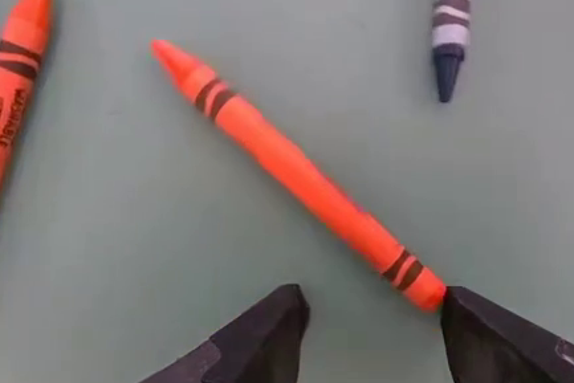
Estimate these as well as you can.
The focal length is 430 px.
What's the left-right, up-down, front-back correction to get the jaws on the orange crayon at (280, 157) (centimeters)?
2.1 to the left; 3.8 up; 0.1 back
